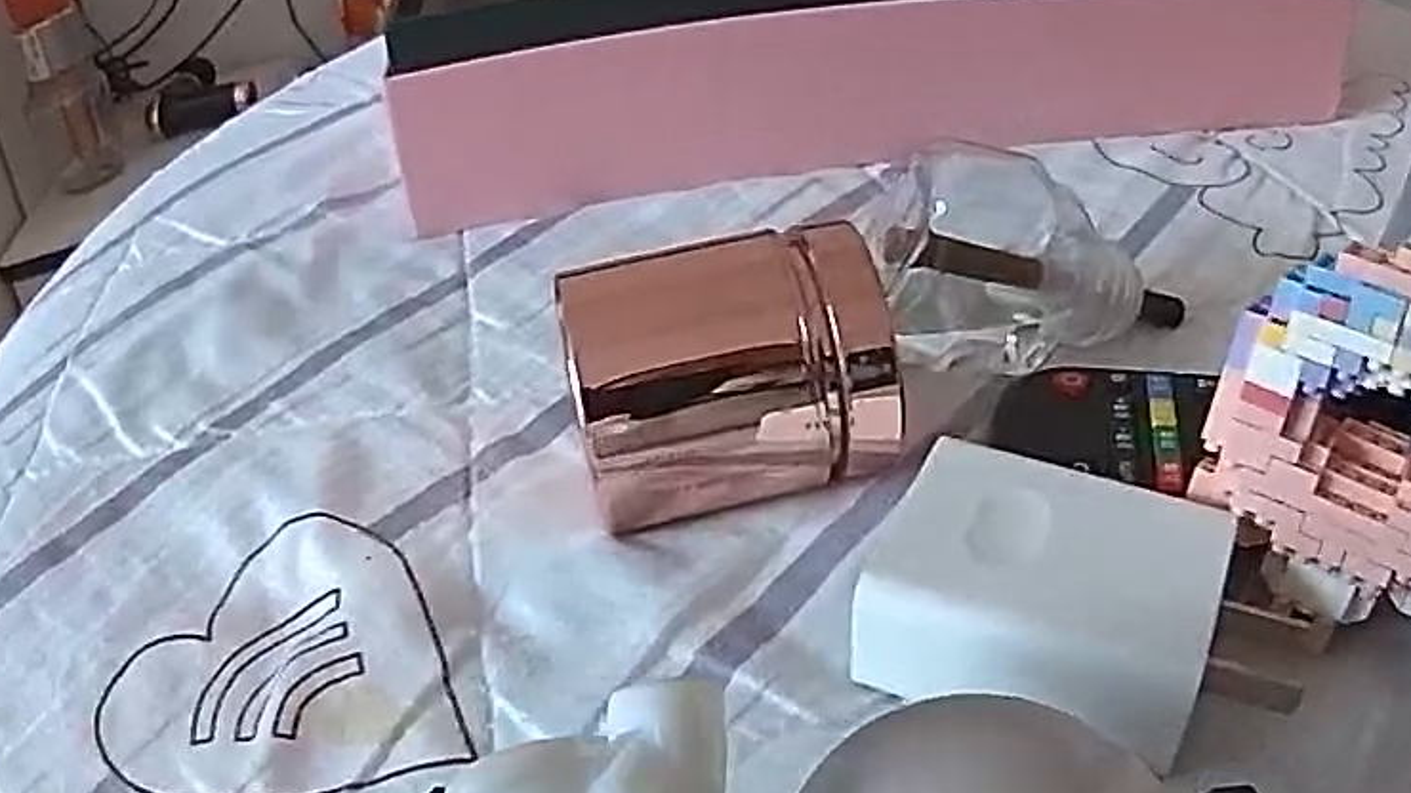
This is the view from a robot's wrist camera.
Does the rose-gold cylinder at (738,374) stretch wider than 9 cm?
no
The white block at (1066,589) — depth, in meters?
0.161 m
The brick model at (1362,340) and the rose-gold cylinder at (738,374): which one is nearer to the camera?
the brick model
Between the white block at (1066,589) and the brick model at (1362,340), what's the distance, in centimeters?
5.6 cm
